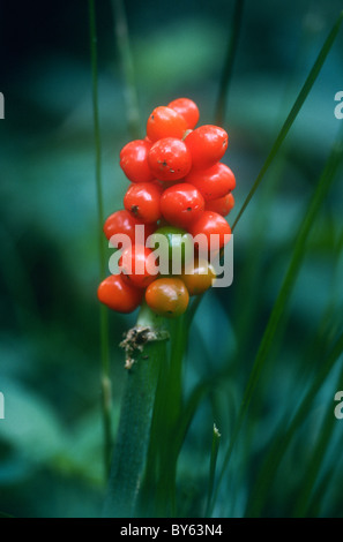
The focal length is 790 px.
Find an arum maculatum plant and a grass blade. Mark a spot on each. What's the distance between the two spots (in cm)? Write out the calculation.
Arum maculatum plant: at (161, 264), depth ≈ 17.5 cm
Grass blade: at (213, 467), depth ≈ 16.9 cm
Difference across the image ≈ 4.5 cm
Depth difference = 17.5 − 16.9 = 0.6 cm
Straight-line distance = √(difference across the image² + depth difference²) = √(4.5² + 0.6²) = 4.5 cm
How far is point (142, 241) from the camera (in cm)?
17.8
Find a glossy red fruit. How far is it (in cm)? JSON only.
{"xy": [126, 225], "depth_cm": 18.0}
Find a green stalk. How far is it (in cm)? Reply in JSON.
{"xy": [135, 412], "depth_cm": 18.2}
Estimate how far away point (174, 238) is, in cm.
17.2
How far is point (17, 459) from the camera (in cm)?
23.5
